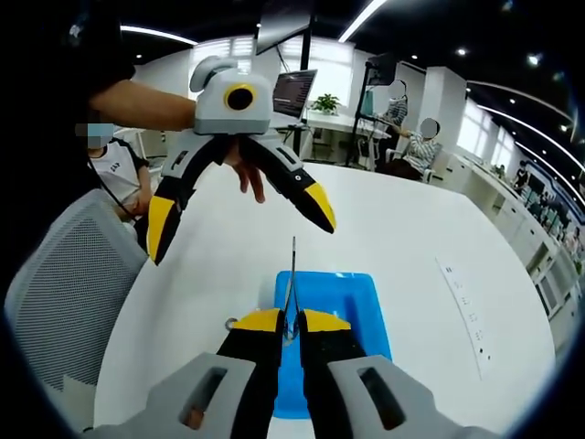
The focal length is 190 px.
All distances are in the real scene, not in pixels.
distance from point (420, 100) to point (175, 84): 5.37m
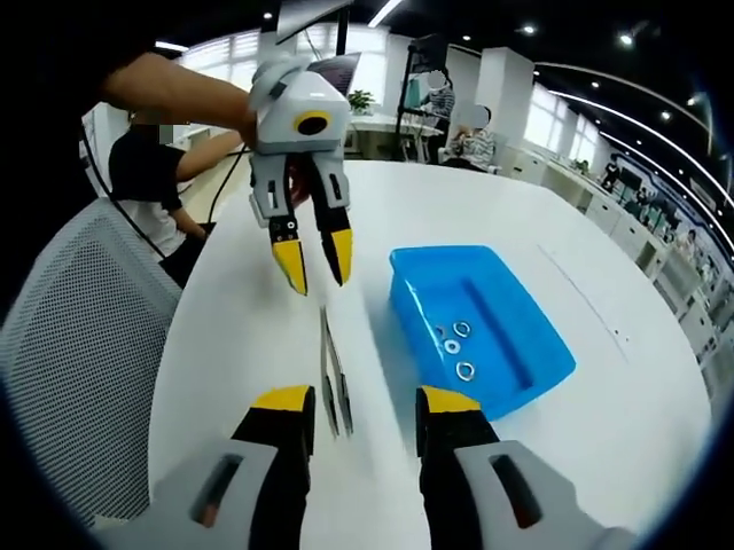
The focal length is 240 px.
distance from point (403, 305) to point (204, 117): 0.29m
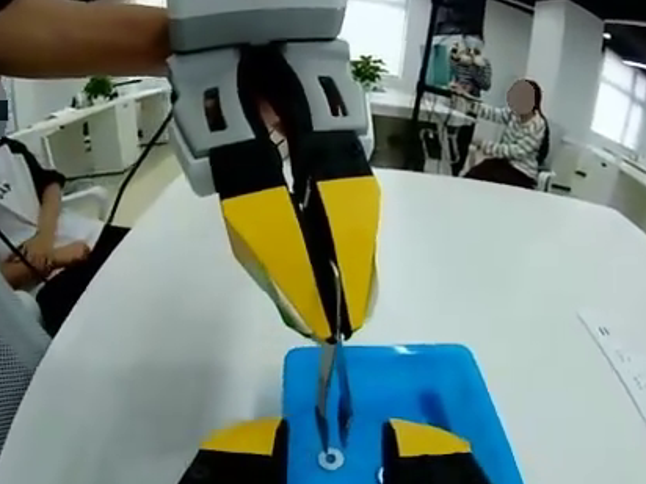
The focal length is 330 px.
distance from point (358, 268) to point (577, 182): 4.19m
